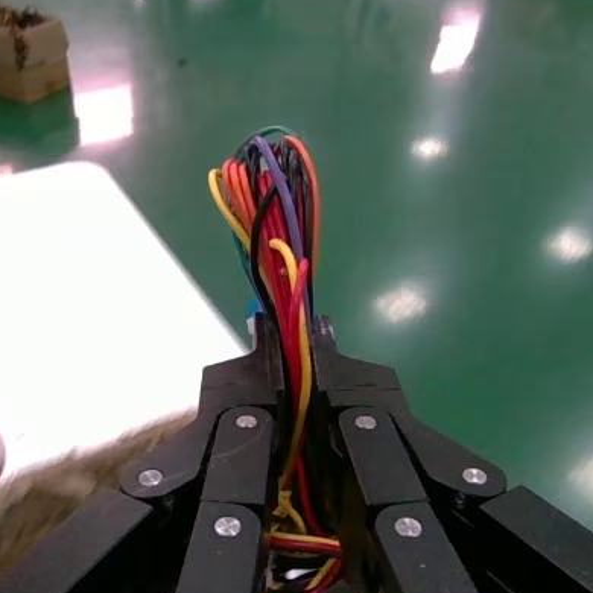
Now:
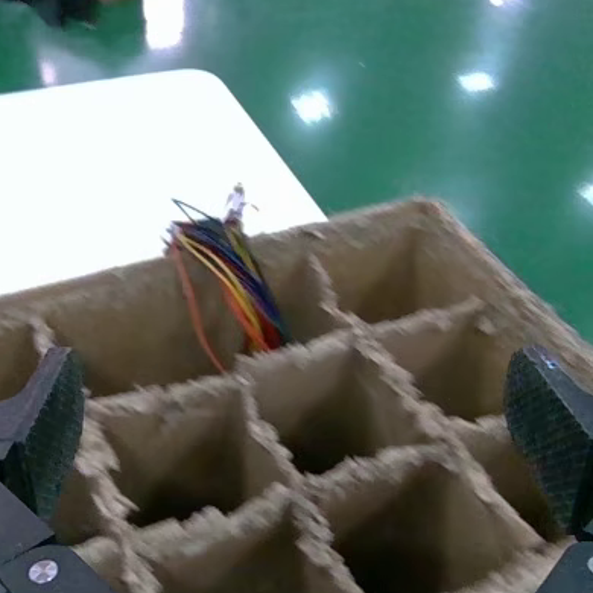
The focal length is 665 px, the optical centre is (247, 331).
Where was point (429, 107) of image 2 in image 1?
[378, 178]
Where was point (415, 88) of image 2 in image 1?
[362, 160]
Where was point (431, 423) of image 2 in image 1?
out of view
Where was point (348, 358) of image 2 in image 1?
out of view
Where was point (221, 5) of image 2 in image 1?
[152, 95]
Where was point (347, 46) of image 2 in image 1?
[286, 124]
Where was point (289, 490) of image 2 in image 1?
out of view
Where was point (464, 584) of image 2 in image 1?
out of view
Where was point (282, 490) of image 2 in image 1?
out of view
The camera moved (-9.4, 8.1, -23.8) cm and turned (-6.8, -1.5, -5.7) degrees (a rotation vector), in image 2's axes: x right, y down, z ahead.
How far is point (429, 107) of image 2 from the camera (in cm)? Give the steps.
Same point in image 1: (378, 178)
Lens distortion: small
Without the rotation = (378, 178) rotated by (6.8, 1.5, 5.7) degrees = (420, 107)
Disparity in x = 420 - 429 = -9 px, too small to triangulate
Depth by eye: about 238.9 cm
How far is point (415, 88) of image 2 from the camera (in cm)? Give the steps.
Same point in image 1: (362, 160)
Lens distortion: small
Without the rotation = (362, 160) rotated by (6.8, 1.5, 5.7) degrees = (406, 86)
Disparity in x = 406 - 415 = -9 px, too small to triangulate
Depth by eye: about 247.1 cm
